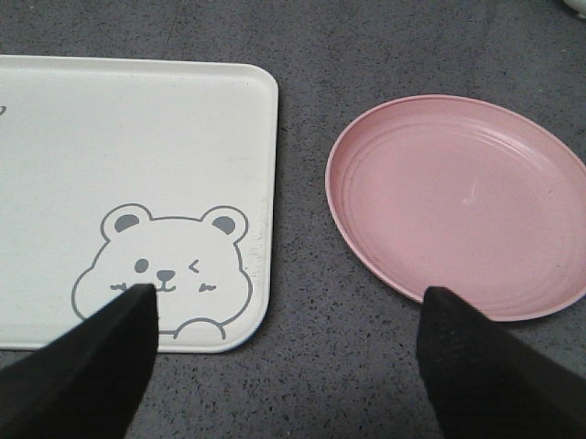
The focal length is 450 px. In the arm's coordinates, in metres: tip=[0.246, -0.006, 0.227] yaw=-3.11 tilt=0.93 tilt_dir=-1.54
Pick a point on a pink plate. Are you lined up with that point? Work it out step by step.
Pink plate: at (459, 200)
Going straight down, the gripper lands at: (282, 413)
Offset right in the picture ~ 0.132 m
Offset up in the picture ~ 0.151 m
Picture right, in the arm's axes = (cos(yaw), sin(yaw)) = (cos(-3.11), sin(-3.11)) = (-1.000, -0.032)
Picture up, in the arm's axes = (-sin(yaw), cos(yaw)) = (0.032, -1.000)
Move = offset right * picture right + offset up * picture up = 0.132 * (-1.000, -0.032) + 0.151 * (0.032, -1.000) = (-0.127, -0.155) m
Goal = tip + move = (0.246, -0.006) + (-0.127, -0.155) = (0.119, -0.161) m
Distance to move = sqrt((-0.127)**2 + (-0.155)**2) = 0.200 m
Lined up (within 0.02 m)? 0.200 >= 0.02, so no
